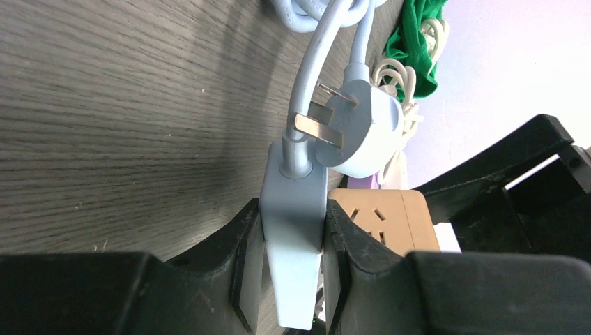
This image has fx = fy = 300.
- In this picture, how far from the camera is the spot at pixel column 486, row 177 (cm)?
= 18.0
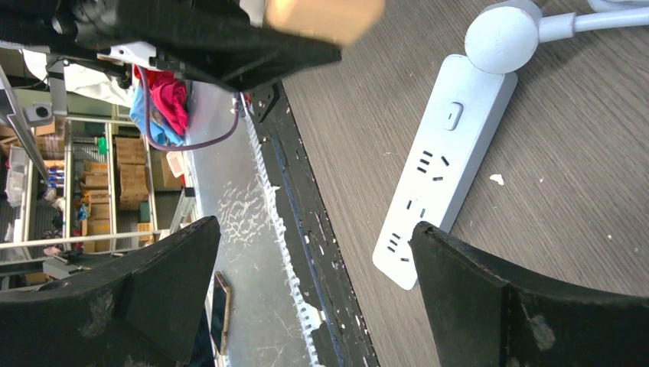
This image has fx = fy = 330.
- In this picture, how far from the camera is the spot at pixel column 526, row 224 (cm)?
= 21.0
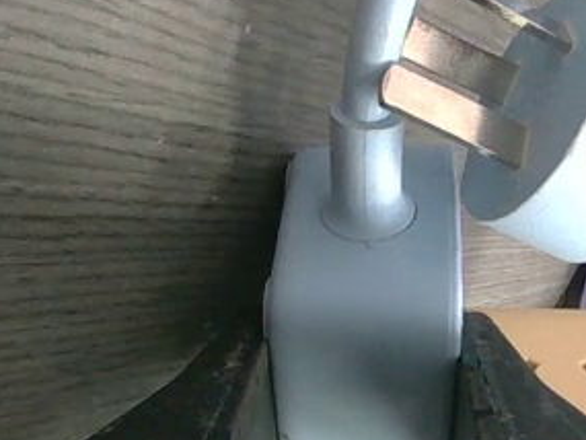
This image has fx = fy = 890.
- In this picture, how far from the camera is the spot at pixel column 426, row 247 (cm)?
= 12.3
